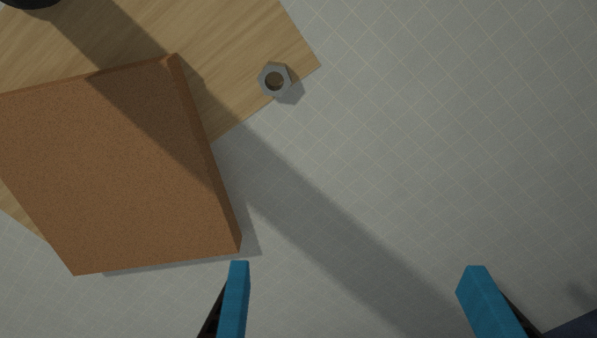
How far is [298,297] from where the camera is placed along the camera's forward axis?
1.822 feet

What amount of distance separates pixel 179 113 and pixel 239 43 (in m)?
0.096

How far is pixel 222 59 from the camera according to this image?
1.194 ft

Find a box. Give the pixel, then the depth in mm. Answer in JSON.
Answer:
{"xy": [109, 165], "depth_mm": 385}

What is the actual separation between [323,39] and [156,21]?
0.565 feet

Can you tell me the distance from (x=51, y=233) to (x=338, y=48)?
0.431 metres

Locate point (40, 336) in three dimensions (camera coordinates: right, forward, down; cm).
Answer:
(-48.4, 60.6, 31.3)

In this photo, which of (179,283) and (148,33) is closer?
(148,33)

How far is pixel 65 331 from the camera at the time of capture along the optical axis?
59.8 cm

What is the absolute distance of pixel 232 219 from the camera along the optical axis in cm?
45.3

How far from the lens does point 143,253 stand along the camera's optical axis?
45.4cm

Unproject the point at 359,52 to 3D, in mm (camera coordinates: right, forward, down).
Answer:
(63, 365, -122)

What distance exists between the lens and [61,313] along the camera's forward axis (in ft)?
1.881

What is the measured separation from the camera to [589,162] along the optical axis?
1.428 ft

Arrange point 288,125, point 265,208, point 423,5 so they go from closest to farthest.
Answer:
point 423,5
point 288,125
point 265,208

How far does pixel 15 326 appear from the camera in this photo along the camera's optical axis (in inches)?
23.24

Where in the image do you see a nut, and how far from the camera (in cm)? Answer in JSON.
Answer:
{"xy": [270, 88], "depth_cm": 36.9}

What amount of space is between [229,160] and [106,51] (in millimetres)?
178
